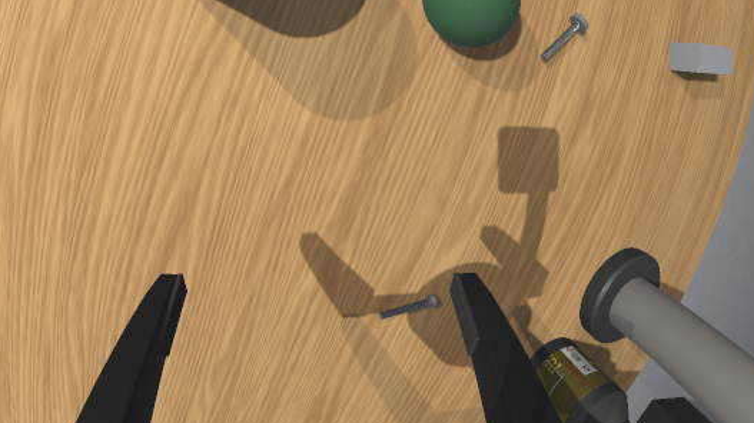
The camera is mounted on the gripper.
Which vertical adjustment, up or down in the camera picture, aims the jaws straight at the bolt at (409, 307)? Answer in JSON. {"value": "down"}
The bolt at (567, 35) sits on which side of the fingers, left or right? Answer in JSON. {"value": "right"}
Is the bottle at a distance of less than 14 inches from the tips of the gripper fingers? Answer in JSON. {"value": true}
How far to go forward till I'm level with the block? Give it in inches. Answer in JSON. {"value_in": 5.4}
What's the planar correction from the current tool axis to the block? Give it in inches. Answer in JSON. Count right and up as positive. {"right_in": 11.9, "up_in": 2.6}
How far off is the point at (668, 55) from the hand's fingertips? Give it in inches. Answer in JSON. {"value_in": 13.7}
